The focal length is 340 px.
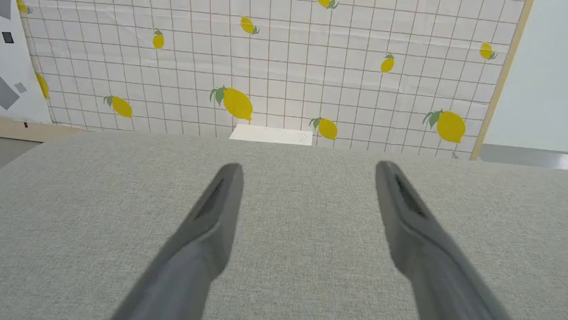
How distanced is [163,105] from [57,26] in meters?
0.32

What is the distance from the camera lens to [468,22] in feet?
2.49

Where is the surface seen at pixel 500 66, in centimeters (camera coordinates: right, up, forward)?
(53.6, 23.2, 80.0)

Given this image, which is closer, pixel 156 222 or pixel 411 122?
pixel 156 222

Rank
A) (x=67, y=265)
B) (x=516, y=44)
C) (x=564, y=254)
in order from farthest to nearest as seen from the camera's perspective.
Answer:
(x=516, y=44) > (x=564, y=254) > (x=67, y=265)

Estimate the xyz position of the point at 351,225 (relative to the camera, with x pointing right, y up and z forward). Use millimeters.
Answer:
(59, -56, 294)

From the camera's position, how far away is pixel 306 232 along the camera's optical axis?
0.28m

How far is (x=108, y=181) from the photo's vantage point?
1.122 ft

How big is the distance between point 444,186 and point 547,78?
0.91 meters

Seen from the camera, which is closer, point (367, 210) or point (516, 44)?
point (367, 210)

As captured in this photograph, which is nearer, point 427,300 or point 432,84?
point 427,300

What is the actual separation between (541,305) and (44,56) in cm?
113.8

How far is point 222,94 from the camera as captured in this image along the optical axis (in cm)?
91.7

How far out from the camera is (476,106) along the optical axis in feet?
2.81

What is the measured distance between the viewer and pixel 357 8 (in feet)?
2.54

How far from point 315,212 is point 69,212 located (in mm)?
216

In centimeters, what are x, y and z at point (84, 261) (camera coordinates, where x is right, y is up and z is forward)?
(-14.7, -7.5, 25.3)

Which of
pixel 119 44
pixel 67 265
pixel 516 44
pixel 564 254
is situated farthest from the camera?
pixel 119 44

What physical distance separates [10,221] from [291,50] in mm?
685

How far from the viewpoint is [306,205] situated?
1.035ft

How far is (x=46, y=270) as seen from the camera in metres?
0.24

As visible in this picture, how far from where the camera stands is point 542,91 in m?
0.98

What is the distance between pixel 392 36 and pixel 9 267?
809 millimetres
